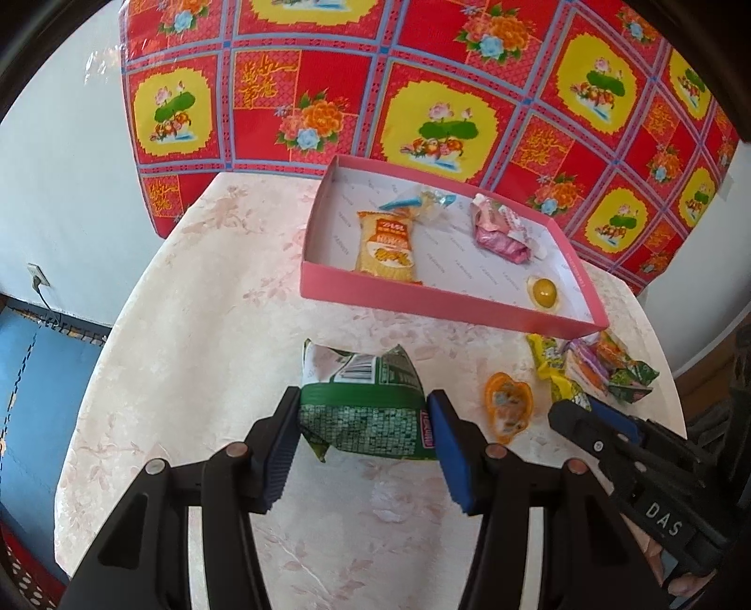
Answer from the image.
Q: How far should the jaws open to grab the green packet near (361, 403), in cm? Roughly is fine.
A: 5 cm.
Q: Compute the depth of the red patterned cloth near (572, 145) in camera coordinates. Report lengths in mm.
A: 214 mm.
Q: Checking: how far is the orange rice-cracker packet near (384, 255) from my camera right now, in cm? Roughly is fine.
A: 19 cm.
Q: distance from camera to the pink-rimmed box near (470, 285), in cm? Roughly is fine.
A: 23 cm.
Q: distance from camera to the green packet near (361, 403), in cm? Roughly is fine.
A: 10 cm.
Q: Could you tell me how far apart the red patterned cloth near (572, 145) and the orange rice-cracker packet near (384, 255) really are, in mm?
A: 270 mm.
